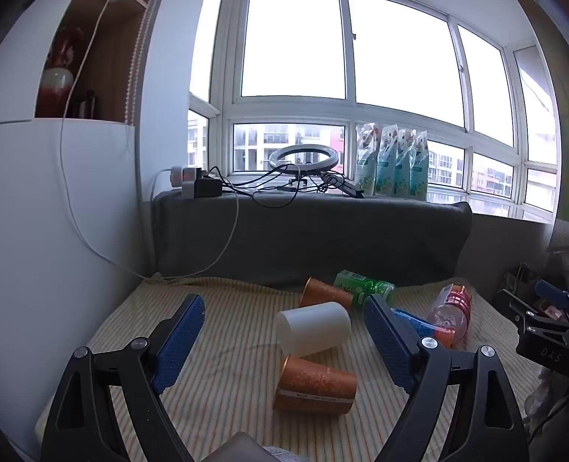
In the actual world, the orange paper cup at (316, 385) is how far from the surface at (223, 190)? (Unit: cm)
My estimate is 45.3 cm.
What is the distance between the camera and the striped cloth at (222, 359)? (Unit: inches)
Looks like 11.5 in.
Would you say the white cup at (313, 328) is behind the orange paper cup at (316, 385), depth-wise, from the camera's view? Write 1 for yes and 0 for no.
1
